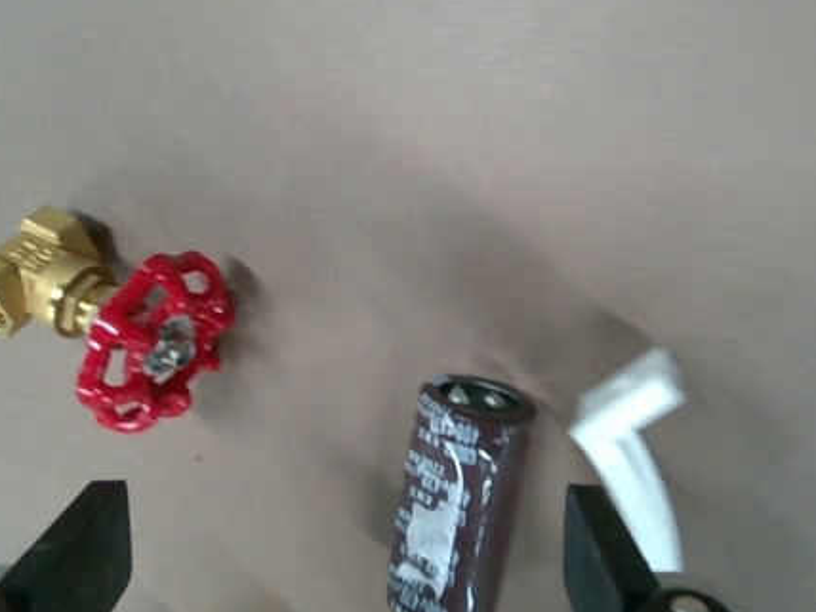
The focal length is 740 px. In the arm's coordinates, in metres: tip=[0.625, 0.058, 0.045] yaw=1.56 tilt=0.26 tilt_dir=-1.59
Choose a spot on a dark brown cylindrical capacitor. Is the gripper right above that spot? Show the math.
Dark brown cylindrical capacitor: at (454, 508)
Spot straight below the gripper: (402, 446)
Gap right in the image ~ 0.020 m
Gap up in the image ~ -0.005 m
Image right, in the arm's axes = (cos(yaw), sin(yaw)) = (cos(1.56), sin(1.56)) = (0.011, 1.000)
Image up, in the arm's axes = (-sin(yaw), cos(yaw)) = (-1.000, 0.011)
Move = gap right * image right + gap up * image up = 0.020 * (0.011, 1.000) + (-0.005) * (-1.000, 0.011) = (0.005, 0.020) m
New position = tip + move = (0.625, 0.058) + (0.005, 0.020) = (0.630, 0.078) m
Length of the move = sqrt(0.005**2 + 0.020**2) = 0.021 m
Lined up (within 0.02 m)? 0.021 >= 0.02, so no
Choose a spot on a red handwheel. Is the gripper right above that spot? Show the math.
Red handwheel: at (100, 321)
Spot straight below the gripper: (402, 446)
Gap right in the image ~ -0.062 m
Gap up in the image ~ 0.043 m
Image right, in the arm's axes = (cos(yaw), sin(yaw)) = (cos(1.56), sin(1.56)) = (0.011, 1.000)
Image up, in the arm's axes = (-sin(yaw), cos(yaw)) = (-1.000, 0.011)
Move = gap right * image right + gap up * image up = -0.062 * (0.011, 1.000) + 0.043 * (-1.000, 0.011) = (-0.044, -0.062) m
New position = tip + move = (0.625, 0.058) + (-0.044, -0.062) = (0.581, -0.004) m
Length of the move = sqrt((-0.044)**2 + (-0.062)**2) = 0.076 m
Lined up (within 0.02 m)? 0.076 >= 0.02, so no
